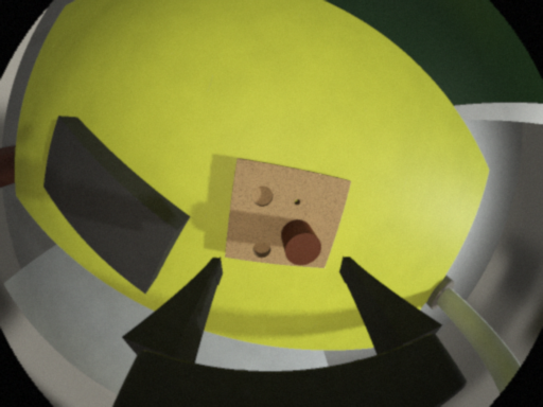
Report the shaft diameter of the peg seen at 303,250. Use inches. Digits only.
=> 1.3
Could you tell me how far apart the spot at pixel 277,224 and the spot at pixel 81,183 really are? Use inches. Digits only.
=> 9.4
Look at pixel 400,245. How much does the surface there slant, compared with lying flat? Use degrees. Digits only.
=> 0
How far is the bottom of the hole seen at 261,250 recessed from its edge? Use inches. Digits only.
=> 0.4
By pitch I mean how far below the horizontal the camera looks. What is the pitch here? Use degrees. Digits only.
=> 74
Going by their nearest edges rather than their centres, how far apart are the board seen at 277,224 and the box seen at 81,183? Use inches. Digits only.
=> 1.8
